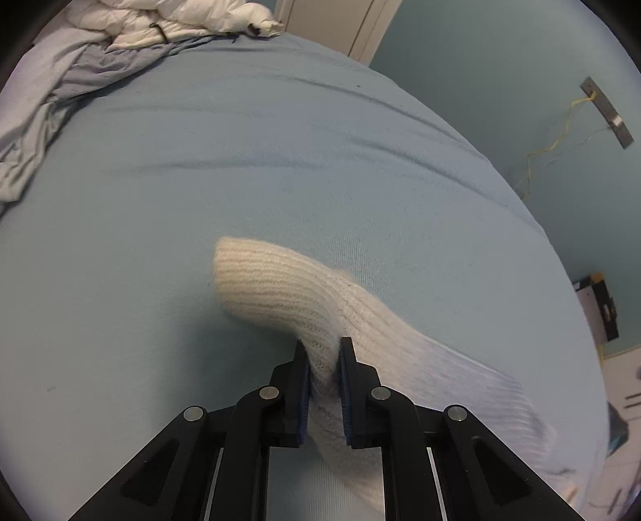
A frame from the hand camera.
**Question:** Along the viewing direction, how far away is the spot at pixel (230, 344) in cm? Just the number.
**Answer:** 15.2

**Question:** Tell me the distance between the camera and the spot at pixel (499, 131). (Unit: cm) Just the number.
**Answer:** 78.4

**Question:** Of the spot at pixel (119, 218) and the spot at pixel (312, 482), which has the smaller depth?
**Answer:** spot at pixel (312, 482)

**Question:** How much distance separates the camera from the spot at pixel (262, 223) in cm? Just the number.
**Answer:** 19.5

